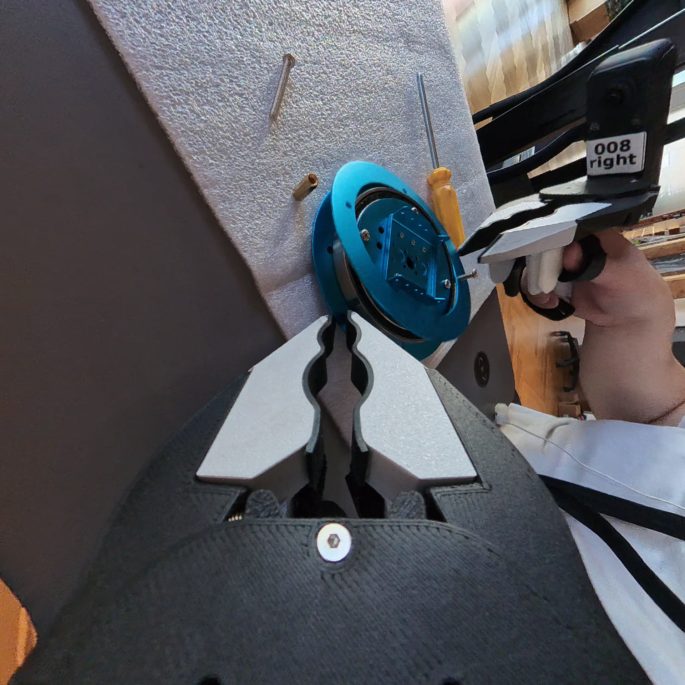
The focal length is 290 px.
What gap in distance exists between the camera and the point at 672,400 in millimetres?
284

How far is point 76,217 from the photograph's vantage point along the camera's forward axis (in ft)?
0.310

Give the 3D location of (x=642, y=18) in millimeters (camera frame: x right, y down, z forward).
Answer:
(711, -769, 681)

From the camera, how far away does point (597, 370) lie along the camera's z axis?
0.311 meters

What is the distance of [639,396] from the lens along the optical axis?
0.937 ft

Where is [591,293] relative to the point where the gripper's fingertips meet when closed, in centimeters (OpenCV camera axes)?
(22.5, -3.0, 10.6)

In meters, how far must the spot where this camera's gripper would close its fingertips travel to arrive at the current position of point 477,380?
0.188

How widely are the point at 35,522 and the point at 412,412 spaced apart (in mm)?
115

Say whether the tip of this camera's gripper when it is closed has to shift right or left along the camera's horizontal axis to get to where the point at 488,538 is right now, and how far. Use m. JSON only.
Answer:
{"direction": "right", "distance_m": 0.028}

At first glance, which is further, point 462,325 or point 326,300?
point 462,325

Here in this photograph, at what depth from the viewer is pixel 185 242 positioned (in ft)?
0.379

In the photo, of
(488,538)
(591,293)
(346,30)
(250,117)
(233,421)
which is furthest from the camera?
(591,293)

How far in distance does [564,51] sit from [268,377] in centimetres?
656.3

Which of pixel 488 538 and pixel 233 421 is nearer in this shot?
pixel 488 538

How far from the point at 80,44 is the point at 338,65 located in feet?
0.439

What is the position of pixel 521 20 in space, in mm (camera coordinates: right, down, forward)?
(1804, -3242, 2897)

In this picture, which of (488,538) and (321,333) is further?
(321,333)

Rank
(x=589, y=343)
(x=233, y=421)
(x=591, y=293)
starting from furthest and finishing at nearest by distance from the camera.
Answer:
(x=589, y=343) > (x=591, y=293) > (x=233, y=421)

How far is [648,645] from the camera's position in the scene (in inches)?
6.65

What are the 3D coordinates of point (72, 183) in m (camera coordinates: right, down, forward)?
(-0.088, -0.052, 0.094)

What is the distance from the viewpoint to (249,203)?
13.3 centimetres

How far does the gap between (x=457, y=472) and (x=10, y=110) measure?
0.161 meters

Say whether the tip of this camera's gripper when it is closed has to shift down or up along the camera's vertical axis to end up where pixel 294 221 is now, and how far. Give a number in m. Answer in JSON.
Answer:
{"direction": "up", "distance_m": 0.048}

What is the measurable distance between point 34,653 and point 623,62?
1.210 feet

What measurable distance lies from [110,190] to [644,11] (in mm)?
1236

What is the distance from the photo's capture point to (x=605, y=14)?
4180mm

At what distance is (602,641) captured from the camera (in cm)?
4.3
